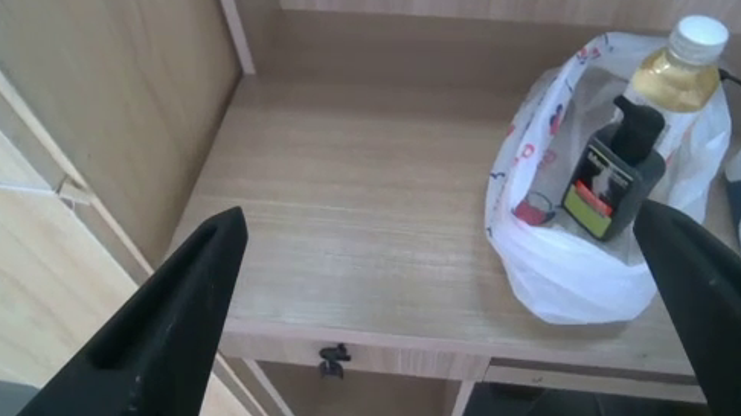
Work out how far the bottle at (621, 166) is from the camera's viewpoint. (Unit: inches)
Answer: 15.8
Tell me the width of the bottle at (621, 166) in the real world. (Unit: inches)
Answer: 2.5
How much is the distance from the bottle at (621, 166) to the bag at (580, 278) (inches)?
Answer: 4.1
